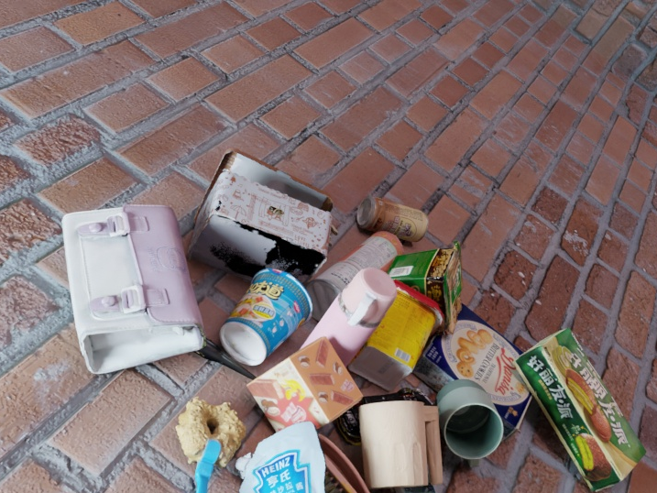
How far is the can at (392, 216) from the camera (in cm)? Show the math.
Edge pixels: (356, 210), (427, 227)
True size ≈ 12.7 cm
Apparent size = √((427 − 356)² + (227 − 210)²) = 73 px
Focal length ≈ 840 px
Distance = focal length × true size ÷ apparent size = 840 × 12.7 ÷ 73 = 146.1 cm
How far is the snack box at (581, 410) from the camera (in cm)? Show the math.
Edge pixels: (538, 341), (623, 479)
True size ≈ 25.5 cm
Apparent size = √((623 − 538)² + (479 − 341)²) = 162 px
Distance = focal length × true size ÷ apparent size = 840 × 25.5 ÷ 162 = 132.2 cm
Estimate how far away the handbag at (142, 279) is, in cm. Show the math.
Edge pixels: (107, 208), (146, 364)
True size ≈ 19.5 cm
Apparent size = √((146 − 107)² + (364 − 208)²) = 161 px
Distance = focal length × true size ÷ apparent size = 840 × 19.5 ÷ 161 = 101.7 cm
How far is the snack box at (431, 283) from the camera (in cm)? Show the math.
Edge pixels: (448, 247), (448, 334)
True size ≈ 13.4 cm
Apparent size = 334 − 247 = 87 px
Distance = focal length × true size ÷ apparent size = 840 × 13.4 ÷ 87 = 129.4 cm
